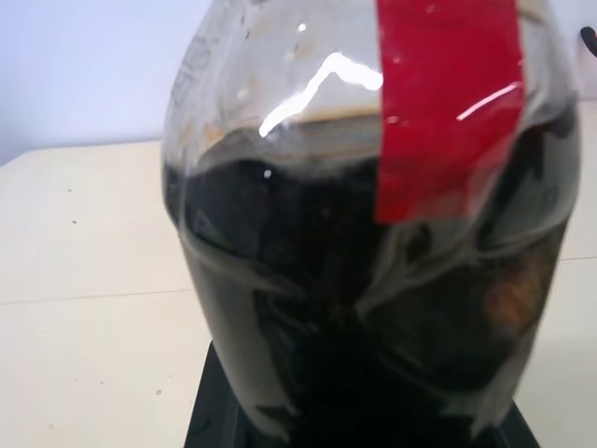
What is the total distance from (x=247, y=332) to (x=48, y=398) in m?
0.176

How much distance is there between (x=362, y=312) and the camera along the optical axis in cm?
10.1

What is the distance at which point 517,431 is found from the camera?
61 millimetres

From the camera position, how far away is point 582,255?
265 millimetres

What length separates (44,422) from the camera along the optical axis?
18.7cm

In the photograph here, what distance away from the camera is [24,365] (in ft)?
0.728

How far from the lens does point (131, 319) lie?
0.249m

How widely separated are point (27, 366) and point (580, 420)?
0.297 metres

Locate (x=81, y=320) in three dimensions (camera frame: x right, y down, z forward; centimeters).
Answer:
(-15.1, 6.6, 25.3)

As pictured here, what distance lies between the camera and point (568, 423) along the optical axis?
162 mm

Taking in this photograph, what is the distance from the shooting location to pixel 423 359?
0.094 meters

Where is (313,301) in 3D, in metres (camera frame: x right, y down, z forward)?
(0.004, 0.021, 0.099)

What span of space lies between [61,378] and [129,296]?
2.85 inches

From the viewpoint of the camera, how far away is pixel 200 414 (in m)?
0.056

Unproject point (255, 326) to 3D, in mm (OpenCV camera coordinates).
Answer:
(-11, 26, 95)
